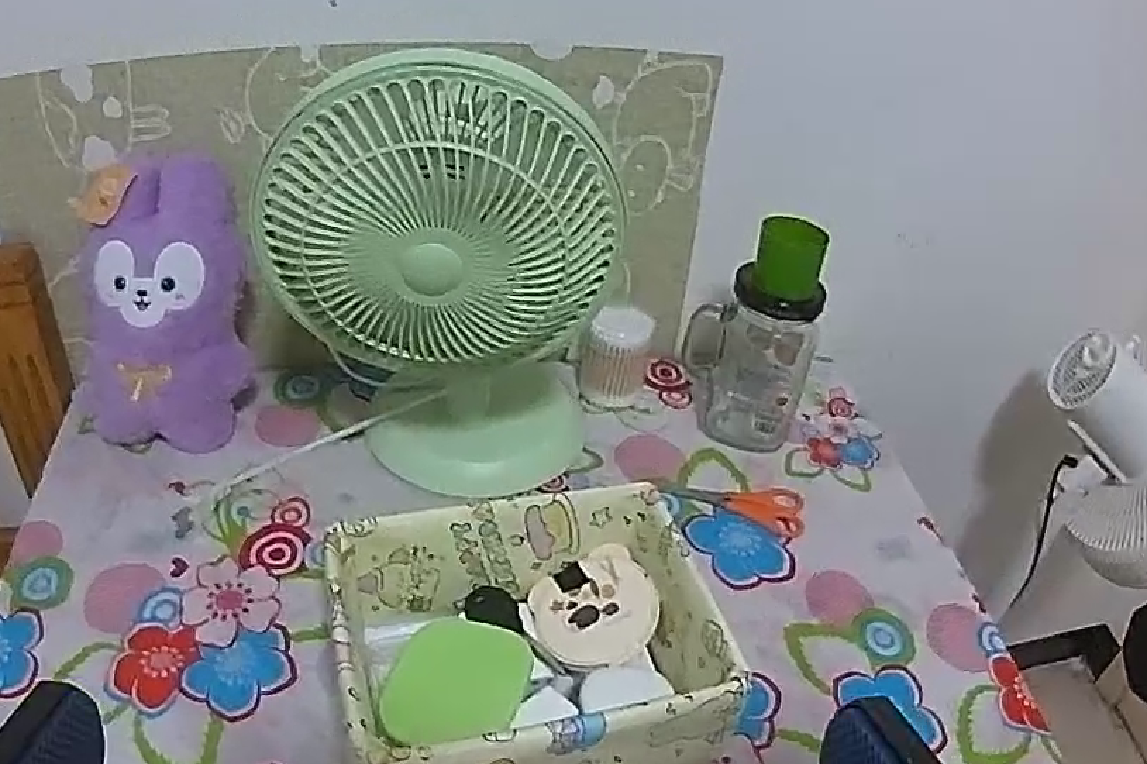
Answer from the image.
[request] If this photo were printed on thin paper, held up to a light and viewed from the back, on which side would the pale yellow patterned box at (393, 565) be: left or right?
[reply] Right
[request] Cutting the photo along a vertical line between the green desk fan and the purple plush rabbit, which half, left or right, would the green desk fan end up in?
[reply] Right
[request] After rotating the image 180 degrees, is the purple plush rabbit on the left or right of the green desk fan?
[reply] Right
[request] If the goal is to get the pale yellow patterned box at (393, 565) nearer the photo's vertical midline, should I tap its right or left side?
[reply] Left
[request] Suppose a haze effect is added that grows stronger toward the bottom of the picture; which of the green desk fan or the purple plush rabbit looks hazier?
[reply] The purple plush rabbit
